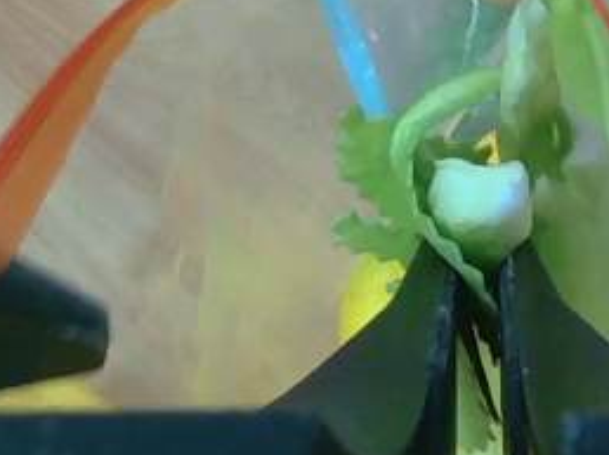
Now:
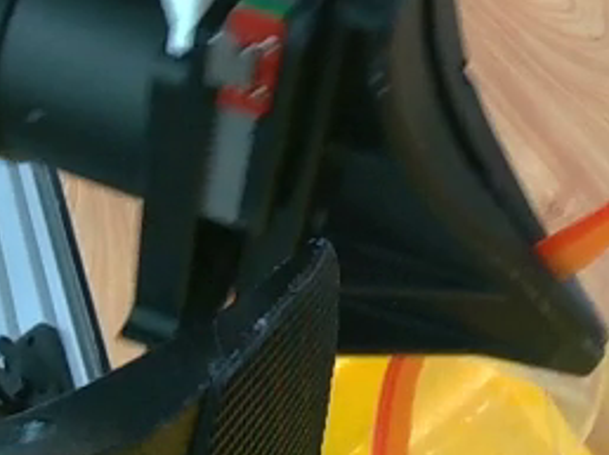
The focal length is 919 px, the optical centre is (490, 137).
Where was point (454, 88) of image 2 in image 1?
moved
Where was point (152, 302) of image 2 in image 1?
moved
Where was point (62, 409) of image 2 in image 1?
on the gripper
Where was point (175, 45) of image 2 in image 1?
out of view
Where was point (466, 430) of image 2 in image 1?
out of view
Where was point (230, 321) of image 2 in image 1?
on the gripper
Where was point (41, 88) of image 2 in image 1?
out of view
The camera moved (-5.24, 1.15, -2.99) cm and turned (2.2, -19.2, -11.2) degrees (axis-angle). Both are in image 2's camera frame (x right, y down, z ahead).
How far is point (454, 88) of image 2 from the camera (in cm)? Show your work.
Same point in image 1: it moved, so can't triangulate
Depth by eye: about 18.2 cm
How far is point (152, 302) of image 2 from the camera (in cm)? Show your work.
Same point in image 1: it moved, so can't triangulate
Depth by eye: about 17.7 cm
